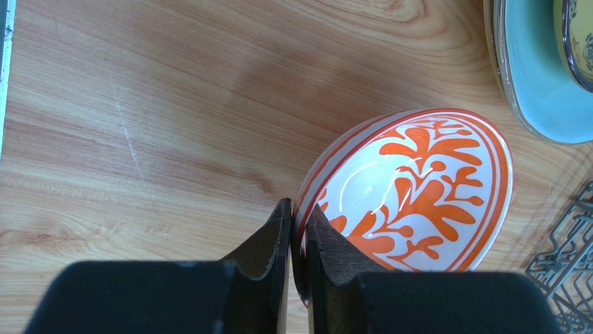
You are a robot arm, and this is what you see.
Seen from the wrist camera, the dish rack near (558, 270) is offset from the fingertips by two hundred seventy-six millimetres to the right.
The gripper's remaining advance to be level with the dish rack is forty-three millimetres.
